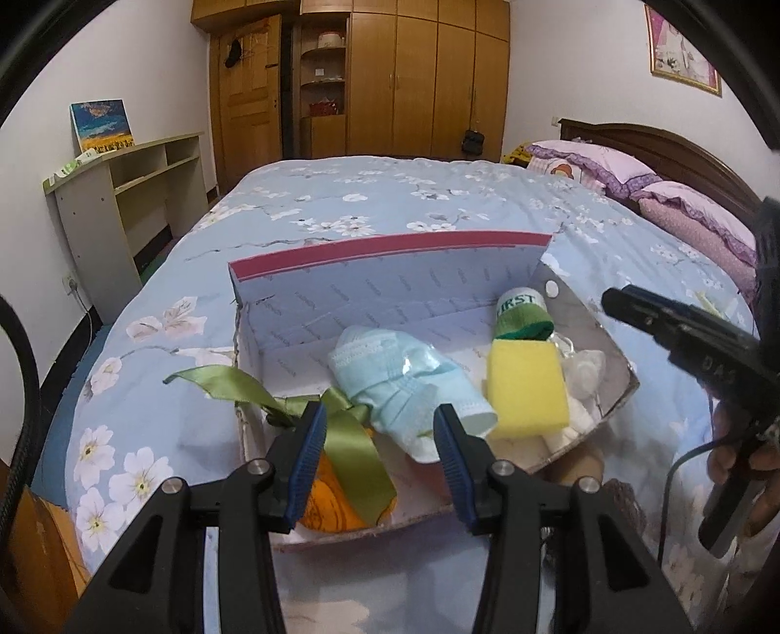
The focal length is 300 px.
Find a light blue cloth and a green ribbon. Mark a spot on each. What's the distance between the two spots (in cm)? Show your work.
Light blue cloth: pixel (385, 370), depth ~ 18.9 cm
Green ribbon: pixel (361, 474), depth ~ 13.9 cm
Offset across the image ~ 4.9 cm
Depth offset = 18.9 - 13.9 = 5.0 cm
Straight-line distance = sqrt(offset across the image**2 + depth offset**2) = sqrt(4.9**2 + 5.0**2) = 7.0 cm
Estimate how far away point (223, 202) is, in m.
0.622
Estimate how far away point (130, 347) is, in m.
0.230
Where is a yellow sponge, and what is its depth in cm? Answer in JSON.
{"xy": [526, 388], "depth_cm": 18.2}
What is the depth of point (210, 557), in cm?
11.7
